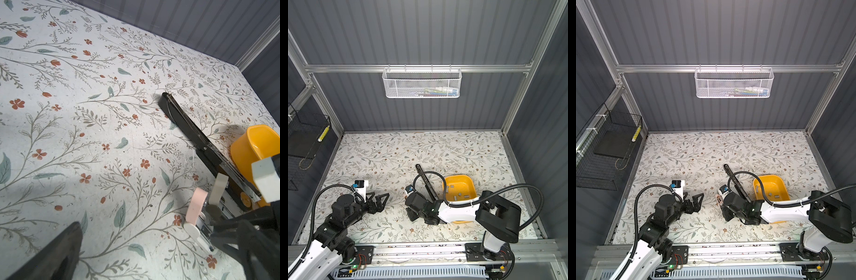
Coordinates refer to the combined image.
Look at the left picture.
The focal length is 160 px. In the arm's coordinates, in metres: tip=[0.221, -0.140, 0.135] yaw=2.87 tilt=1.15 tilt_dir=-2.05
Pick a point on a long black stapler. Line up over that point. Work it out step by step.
Long black stapler: at (189, 130)
Going straight down, the gripper lands at: (110, 248)
Error right in the image ≈ 0.126 m
Error up in the image ≈ 0.198 m
Image right, in the arm's axes = (cos(yaw), sin(yaw)) = (cos(2.87), sin(2.87)) = (-0.963, 0.268)
Image up, in the arm's axes = (-sin(yaw), cos(yaw)) = (-0.268, -0.963)
Move = error right × image right + error up × image up = 0.126 × (-0.963, 0.268) + 0.198 × (-0.268, -0.963) = (-0.174, -0.157) m
Goal = tip + move = (0.221, -0.140) + (-0.174, -0.157) = (0.047, -0.297) m
Length of the move = √((-0.174)² + (-0.157)²) = 0.234 m
Already lined up (within 0.02 m)? 0.234 ≥ 0.02, so no
